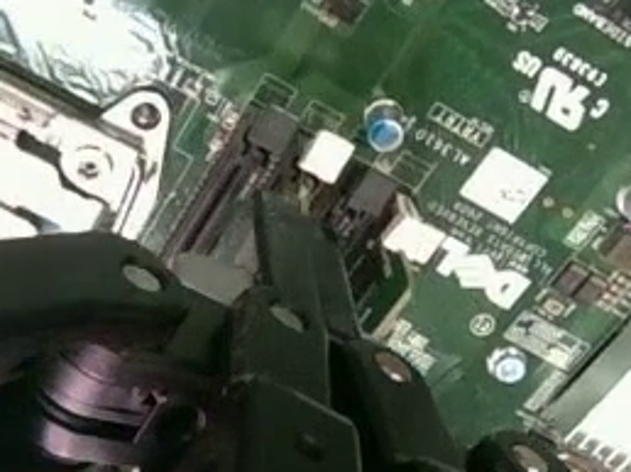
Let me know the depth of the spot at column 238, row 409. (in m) 0.098
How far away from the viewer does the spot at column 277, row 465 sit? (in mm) 90
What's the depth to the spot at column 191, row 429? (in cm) 11.6
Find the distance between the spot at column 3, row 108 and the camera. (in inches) 6.9
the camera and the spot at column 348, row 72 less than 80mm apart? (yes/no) no
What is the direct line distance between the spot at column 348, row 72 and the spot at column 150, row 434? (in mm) 89
